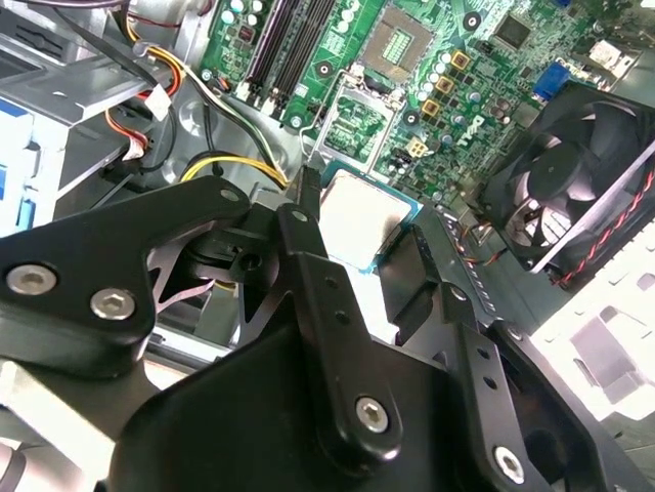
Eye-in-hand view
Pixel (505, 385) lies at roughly 88 millimeters from the camera.
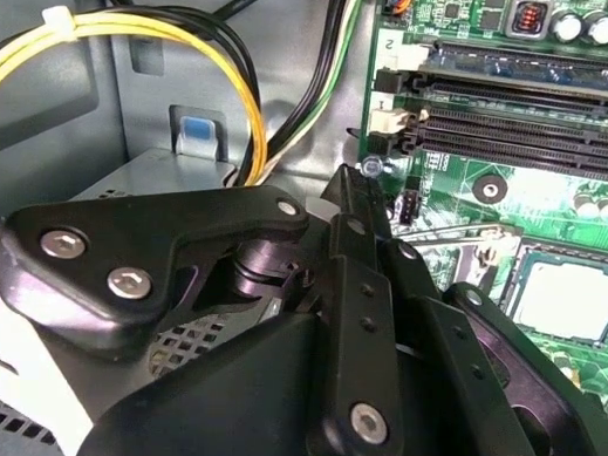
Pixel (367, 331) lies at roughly 81 millimeters from the camera.
